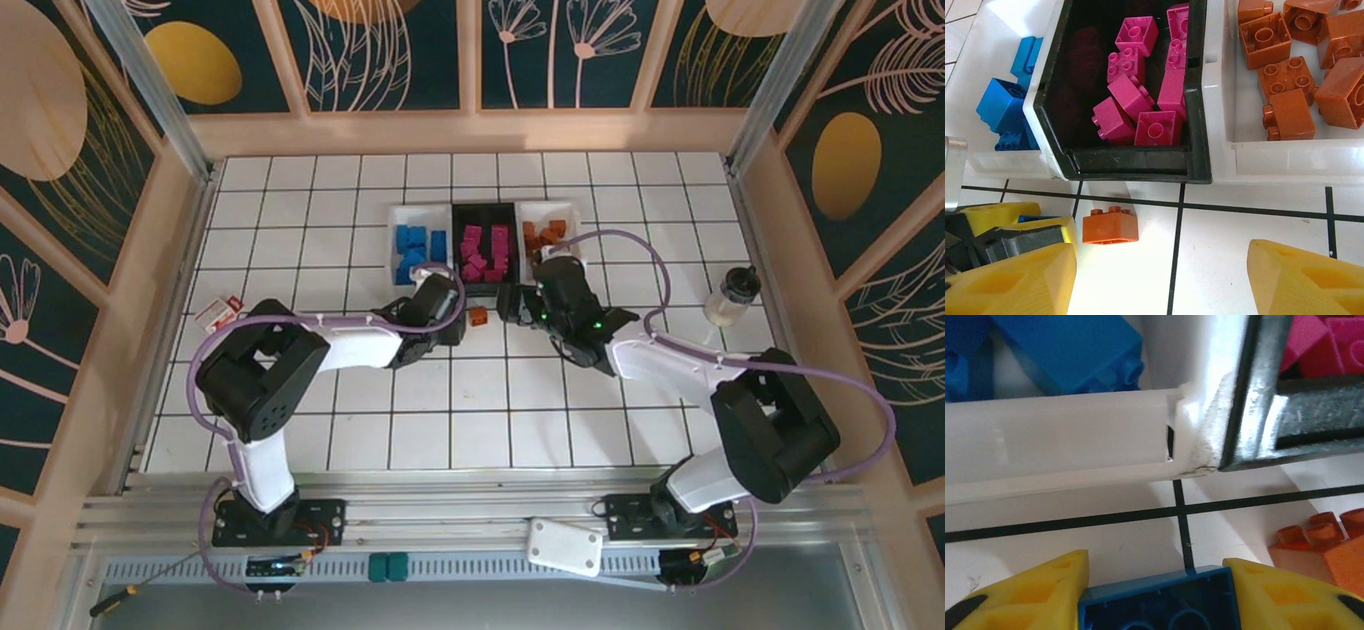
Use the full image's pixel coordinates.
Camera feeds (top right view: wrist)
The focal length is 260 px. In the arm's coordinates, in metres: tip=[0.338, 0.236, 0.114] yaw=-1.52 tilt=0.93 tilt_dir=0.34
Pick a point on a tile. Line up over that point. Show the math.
Tile: at (1212, 230)
Going straight down, the gripper lands at: (1212, 263)
Gap right in the picture ≈ 0.002 m
Gap up in the picture ≈ 0.022 m
Picture right, in the arm's axes = (cos(yaw), sin(yaw)) = (cos(-1.52), sin(-1.52)) = (0.051, -0.999)
Picture up, in the arm's axes = (-sin(yaw), cos(yaw)) = (0.999, 0.051)
Move = gap right × picture right + gap up × picture up = 0.002 × (0.051, -0.999) + 0.022 × (0.999, 0.051) = (0.022, -0.001) m
New position = tip + move = (0.338, 0.236) + (0.022, -0.001) = (0.360, 0.235) m
Distance to move = √(0.022² + (-0.001)²) = 0.022 m
Already lined up (within 0.02 m)? 0.022 ≥ 0.02, so no
